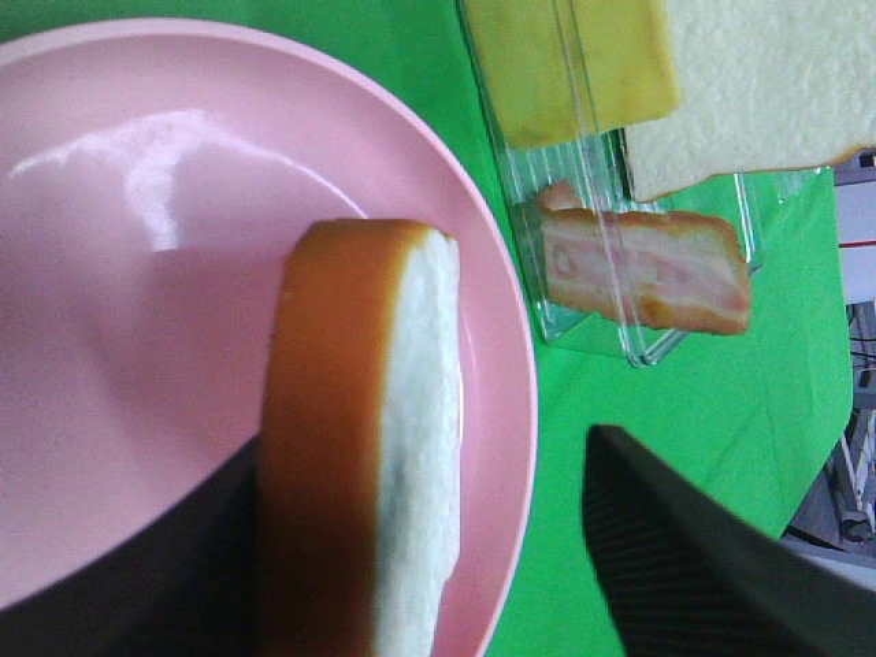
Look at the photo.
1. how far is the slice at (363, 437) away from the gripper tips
1.6 inches
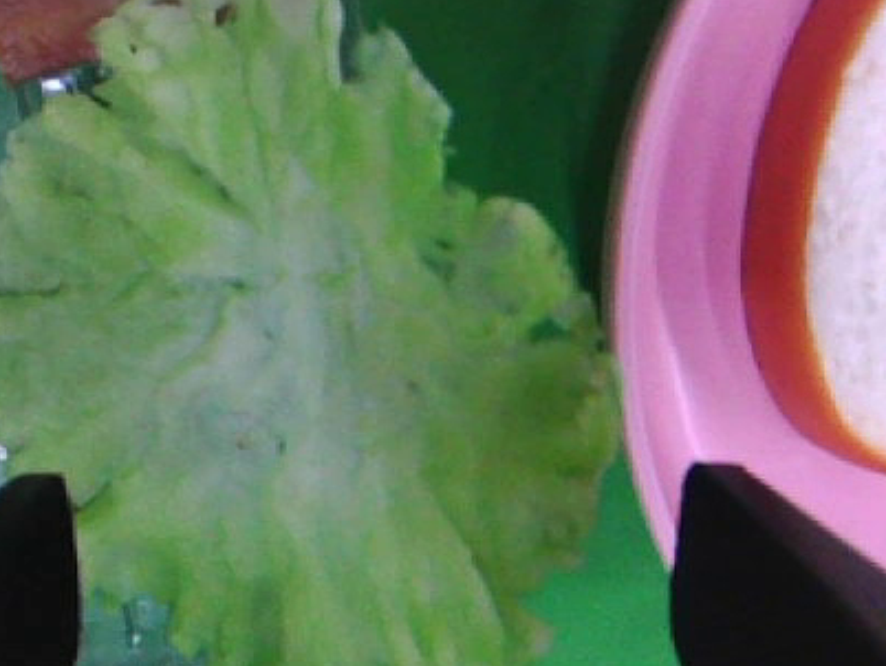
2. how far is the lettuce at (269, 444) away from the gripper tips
1.8 inches
